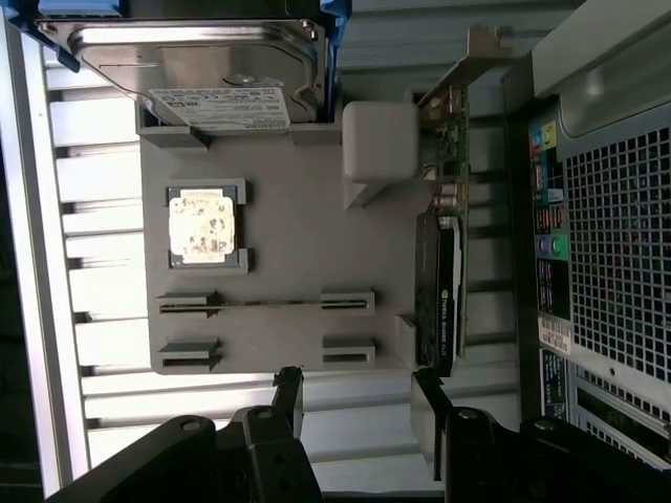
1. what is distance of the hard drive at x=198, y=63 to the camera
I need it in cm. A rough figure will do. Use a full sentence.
The z-distance from the camera to the hard drive at x=198, y=63 is 16 centimeters.
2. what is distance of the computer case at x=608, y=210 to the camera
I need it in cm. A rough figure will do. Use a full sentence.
The z-distance from the camera to the computer case at x=608, y=210 is 21 centimeters.
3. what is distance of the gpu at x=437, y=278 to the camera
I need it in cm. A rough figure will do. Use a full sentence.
The z-distance from the camera to the gpu at x=437, y=278 is 22 centimeters.
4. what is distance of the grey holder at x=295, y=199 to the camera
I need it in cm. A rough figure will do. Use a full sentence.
The z-distance from the camera to the grey holder at x=295, y=199 is 29 centimeters.
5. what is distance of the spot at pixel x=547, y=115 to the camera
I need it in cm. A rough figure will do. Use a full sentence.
The z-distance from the camera to the spot at pixel x=547, y=115 is 26 centimeters.
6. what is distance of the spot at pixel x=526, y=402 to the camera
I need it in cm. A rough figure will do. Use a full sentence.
The z-distance from the camera to the spot at pixel x=526, y=402 is 29 centimeters.
